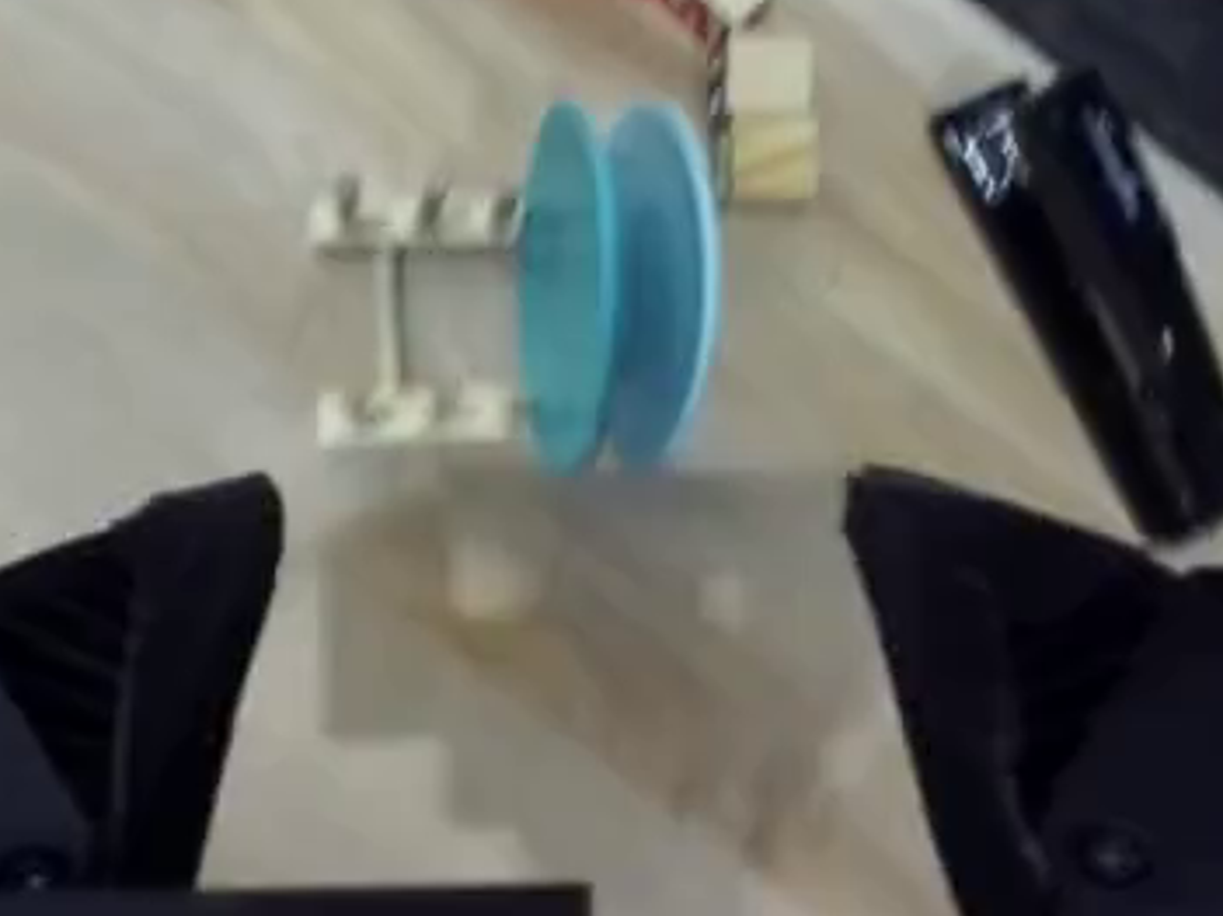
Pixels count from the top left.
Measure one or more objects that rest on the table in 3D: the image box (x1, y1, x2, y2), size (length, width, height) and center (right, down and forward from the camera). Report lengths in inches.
- light blue plastic spool: [516, 104, 721, 470]; [4.1, 1.7, 4.4]; [-0.1, -2.0, 15.7] in
- white plastic bracket: [310, 178, 523, 449]; [3.5, 2.7, 1.3]; [-2.6, -1.9, 16.8] in

